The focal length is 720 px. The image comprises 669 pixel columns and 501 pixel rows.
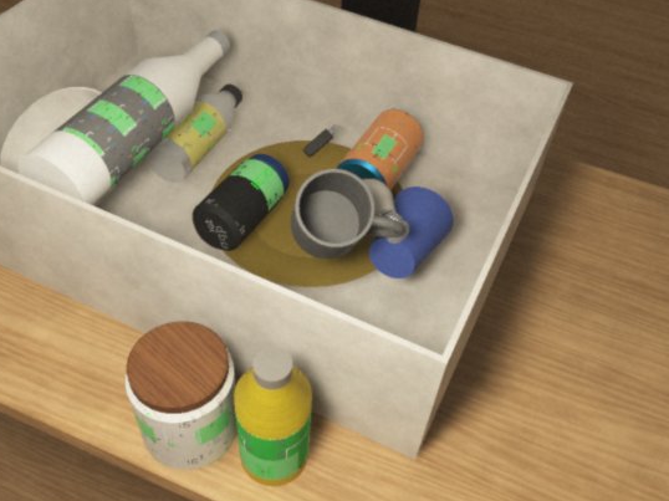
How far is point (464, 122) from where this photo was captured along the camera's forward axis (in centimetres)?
87.4

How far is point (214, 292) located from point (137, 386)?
0.334 ft

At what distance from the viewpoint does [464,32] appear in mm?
2338

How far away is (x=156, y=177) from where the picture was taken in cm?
88.7

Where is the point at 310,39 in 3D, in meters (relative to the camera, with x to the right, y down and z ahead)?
(-0.030, -0.262, 0.893)

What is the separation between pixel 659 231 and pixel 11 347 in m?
0.749

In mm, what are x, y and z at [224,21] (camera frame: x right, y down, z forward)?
(-143, -297, 936)

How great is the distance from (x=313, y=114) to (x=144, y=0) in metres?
0.275

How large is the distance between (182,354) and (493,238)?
1.375 ft

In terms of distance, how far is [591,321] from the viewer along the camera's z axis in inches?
30.85

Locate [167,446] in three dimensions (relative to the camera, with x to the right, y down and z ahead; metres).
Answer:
(-0.142, 0.167, 0.611)

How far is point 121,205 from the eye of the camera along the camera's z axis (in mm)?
853

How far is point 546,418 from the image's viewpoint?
0.704 m

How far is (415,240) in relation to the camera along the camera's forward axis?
0.734 meters

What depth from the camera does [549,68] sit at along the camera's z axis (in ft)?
7.329

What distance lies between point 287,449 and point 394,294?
9.89 inches

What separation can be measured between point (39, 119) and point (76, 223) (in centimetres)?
28.0

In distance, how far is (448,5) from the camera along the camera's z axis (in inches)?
96.11
